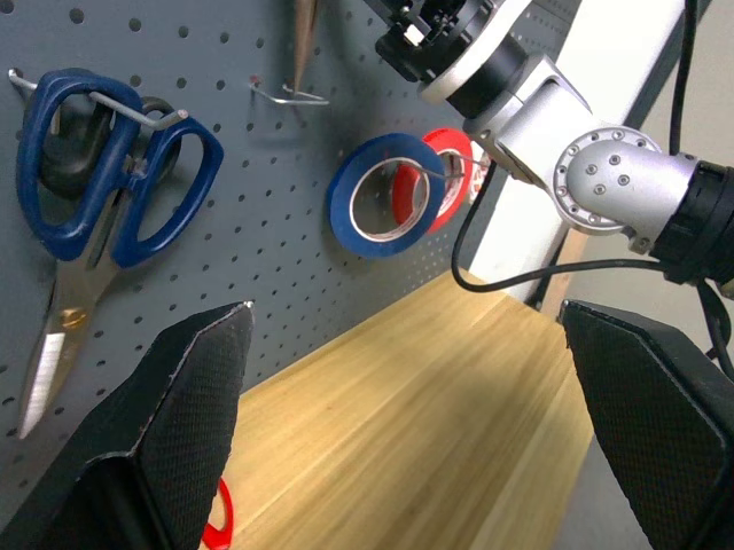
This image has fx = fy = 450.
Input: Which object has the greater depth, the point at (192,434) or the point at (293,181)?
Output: The point at (293,181)
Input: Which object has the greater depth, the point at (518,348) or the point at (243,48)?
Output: The point at (518,348)
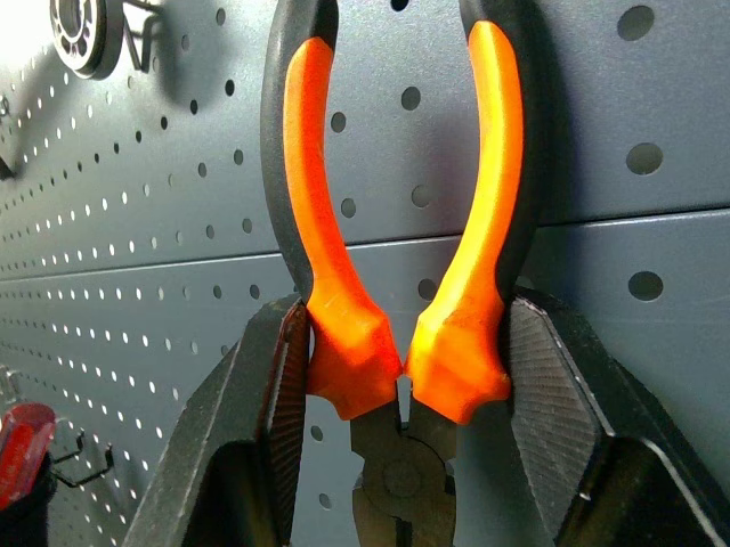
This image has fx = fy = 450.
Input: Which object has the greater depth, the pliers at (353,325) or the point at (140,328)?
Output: The point at (140,328)
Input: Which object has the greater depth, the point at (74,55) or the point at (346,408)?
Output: The point at (74,55)
